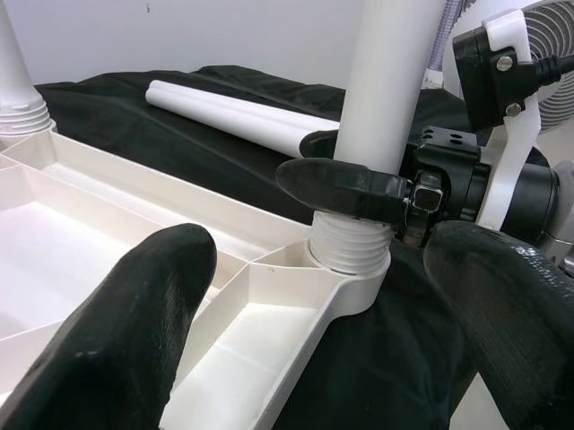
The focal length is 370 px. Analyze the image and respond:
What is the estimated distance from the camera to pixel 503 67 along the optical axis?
13.5 cm

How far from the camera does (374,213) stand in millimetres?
170

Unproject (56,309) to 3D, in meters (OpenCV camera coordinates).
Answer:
(-0.135, 0.055, 0.209)

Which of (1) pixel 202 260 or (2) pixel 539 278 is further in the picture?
(1) pixel 202 260

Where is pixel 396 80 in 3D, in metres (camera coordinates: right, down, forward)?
(0.047, -0.060, 0.164)

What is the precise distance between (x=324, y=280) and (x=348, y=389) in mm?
59

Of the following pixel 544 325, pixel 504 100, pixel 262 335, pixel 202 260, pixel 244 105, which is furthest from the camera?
pixel 244 105

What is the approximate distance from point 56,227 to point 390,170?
0.246 meters

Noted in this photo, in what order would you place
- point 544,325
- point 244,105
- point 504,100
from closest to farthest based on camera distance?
point 544,325
point 504,100
point 244,105

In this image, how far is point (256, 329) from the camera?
0.212 metres

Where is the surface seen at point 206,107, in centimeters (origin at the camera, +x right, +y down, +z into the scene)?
(-10.5, -13.3, 45.9)

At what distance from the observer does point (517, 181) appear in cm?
15.6

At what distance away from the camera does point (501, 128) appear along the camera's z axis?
0.150 meters

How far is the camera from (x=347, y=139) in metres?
0.178

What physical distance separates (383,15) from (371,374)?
0.183 meters

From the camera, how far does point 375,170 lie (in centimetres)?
16.9

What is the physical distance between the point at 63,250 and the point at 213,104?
0.874 ft

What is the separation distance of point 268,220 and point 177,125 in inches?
11.03

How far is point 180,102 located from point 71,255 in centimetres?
29.1

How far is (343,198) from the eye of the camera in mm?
171

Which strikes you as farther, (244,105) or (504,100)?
(244,105)

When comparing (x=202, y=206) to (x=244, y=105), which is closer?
(x=202, y=206)

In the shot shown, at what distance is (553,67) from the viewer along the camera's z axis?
0.434 feet
